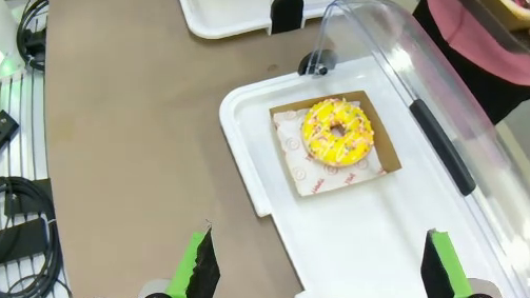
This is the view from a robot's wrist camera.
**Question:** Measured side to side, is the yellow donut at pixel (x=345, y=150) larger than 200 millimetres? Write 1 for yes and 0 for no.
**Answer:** 0

